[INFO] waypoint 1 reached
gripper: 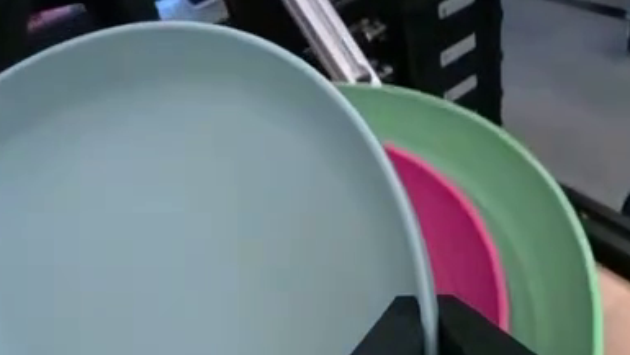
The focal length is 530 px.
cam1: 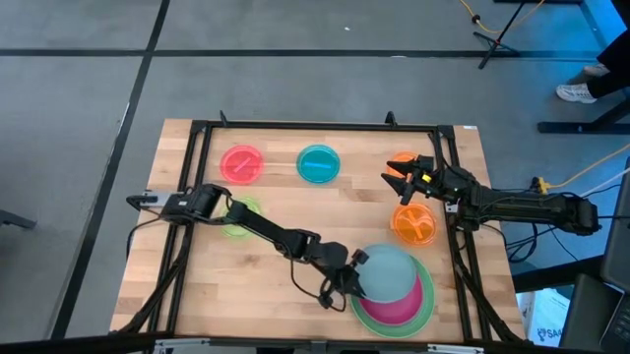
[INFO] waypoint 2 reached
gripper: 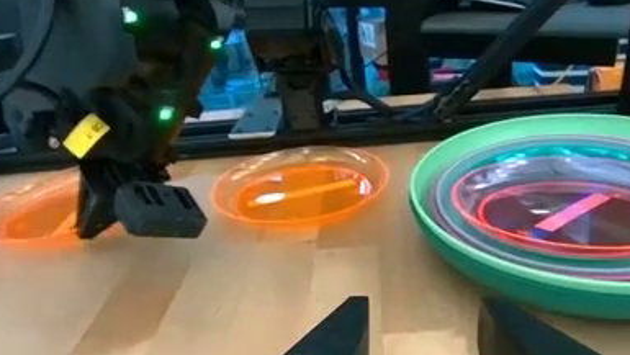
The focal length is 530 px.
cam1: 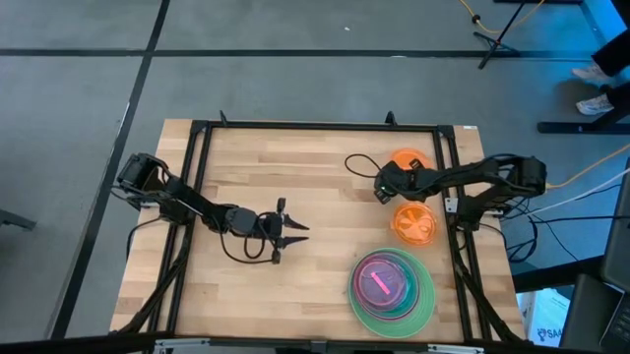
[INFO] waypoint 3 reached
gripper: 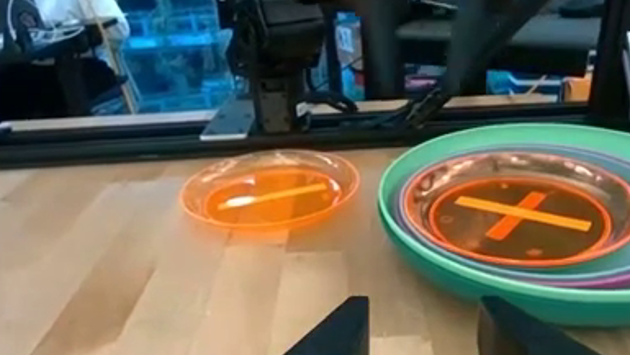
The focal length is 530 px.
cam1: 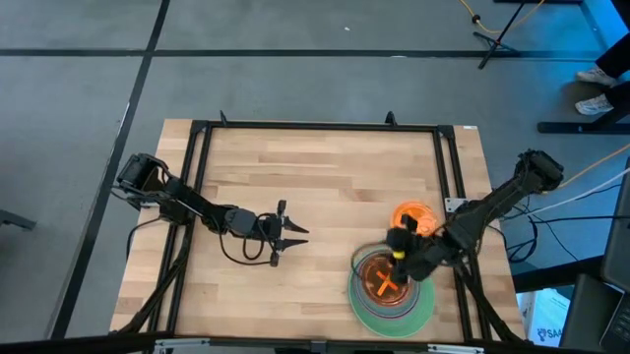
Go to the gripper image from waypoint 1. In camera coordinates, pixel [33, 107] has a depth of 168 mm.
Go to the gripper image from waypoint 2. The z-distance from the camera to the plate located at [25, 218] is 504 mm.
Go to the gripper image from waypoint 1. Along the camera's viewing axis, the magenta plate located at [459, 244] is 183 mm out.
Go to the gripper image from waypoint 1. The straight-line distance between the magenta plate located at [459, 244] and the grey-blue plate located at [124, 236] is 109 mm.
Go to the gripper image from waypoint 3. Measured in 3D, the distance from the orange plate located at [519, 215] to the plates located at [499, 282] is 97 mm.
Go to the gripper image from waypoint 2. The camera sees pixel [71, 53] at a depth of 319 mm.
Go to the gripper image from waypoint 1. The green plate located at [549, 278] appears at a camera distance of 162 mm.
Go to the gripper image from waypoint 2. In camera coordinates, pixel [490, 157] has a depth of 413 mm.
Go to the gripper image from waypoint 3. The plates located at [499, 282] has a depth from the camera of 270 mm.
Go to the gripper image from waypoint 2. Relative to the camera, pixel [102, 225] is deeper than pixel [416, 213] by 82 mm.
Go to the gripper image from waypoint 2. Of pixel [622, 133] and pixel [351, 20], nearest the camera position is pixel [622, 133].
